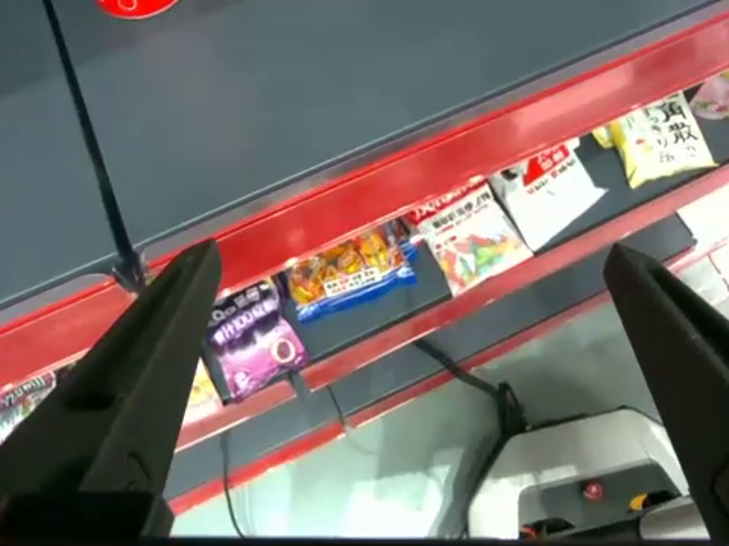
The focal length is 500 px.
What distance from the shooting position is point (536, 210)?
663 millimetres

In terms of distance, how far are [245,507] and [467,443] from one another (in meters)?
0.483

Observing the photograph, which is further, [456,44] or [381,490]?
[381,490]

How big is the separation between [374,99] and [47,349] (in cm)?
22.2

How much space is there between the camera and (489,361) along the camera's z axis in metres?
1.119

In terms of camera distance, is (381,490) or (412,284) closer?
(412,284)

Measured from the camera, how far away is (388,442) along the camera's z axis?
3.414 feet

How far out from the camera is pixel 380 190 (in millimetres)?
275

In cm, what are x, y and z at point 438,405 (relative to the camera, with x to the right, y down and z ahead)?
(16.0, 29.0, 105.5)

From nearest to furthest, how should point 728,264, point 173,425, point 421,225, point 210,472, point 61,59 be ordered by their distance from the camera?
point 173,425, point 61,59, point 421,225, point 210,472, point 728,264

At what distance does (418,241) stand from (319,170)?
42.8 cm

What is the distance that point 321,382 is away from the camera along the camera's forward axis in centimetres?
66.1

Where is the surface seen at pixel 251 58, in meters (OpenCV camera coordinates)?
(-0.065, -0.124, 0.288)

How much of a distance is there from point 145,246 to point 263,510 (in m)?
0.921

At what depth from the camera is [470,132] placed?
0.881 feet

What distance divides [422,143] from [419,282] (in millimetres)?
408

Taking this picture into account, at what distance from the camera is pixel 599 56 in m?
0.268

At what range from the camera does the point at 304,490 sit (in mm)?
1022

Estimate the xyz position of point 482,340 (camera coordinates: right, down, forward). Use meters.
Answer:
(0.248, 0.145, 1.027)

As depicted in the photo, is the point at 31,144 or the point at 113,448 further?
the point at 31,144

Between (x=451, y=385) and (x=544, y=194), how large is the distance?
535mm

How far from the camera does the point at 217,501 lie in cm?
101.7

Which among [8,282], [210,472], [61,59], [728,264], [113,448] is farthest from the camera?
[728,264]
